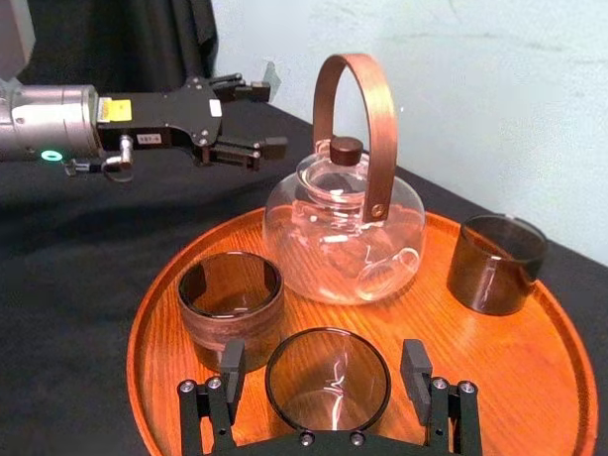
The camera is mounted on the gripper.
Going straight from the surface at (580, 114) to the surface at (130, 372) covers 44cm.
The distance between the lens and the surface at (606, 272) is 36cm.
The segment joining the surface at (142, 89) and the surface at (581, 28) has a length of 91cm.
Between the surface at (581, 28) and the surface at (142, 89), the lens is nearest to the surface at (581, 28).
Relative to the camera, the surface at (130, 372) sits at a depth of 26cm.
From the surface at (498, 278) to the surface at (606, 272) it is 15cm.
